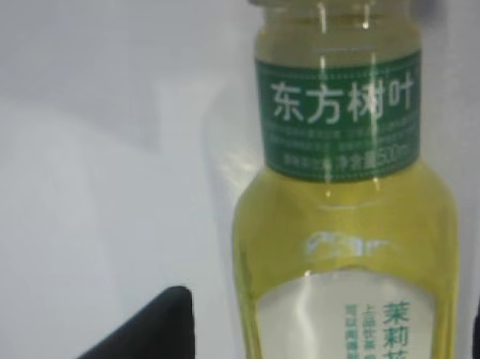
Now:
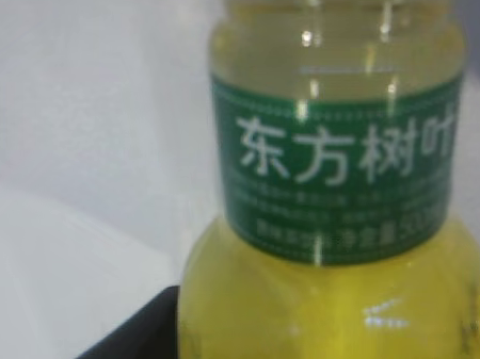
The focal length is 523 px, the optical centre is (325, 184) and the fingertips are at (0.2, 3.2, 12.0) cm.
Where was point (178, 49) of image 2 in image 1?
[232, 52]
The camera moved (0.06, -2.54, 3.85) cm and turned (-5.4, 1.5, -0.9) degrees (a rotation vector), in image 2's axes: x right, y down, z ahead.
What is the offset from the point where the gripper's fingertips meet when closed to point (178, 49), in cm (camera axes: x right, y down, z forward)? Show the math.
Match in image 1: (232, 52)
Lens distortion: small
With the camera's turn undone = (232, 52) rotated by (5.4, -1.5, 0.9) degrees = (217, -4)
Disparity in y = -4 - 49 = -53 px
Pixels from centre = -4 - 184 = -188 px
Depth = (focal length * move down - pixels from centre * move ahead) / disparity = (523 * (-2.54) - (-188) * 3.85) / (-53) = (-1328.42 - (-723.8)) / (-53) = -604.62 / (-53) = 11.4 cm
Right of the camera = (x - centre x) * depth / focal length = (178 - 325) * 11.4 / 523 = -3.2 cm
Down from the camera = (y - centre y) * depth / focal length = (49 - 184) * 11.4 / 523 = -2.9 cm
From the fingertips = (right, down, depth) - fingertips = (-3.2, -2.9, 11.4) - (0.2, 3.2, 12.0) = (-3.4, -6.1, -0.6) cm
Between the fingers? no
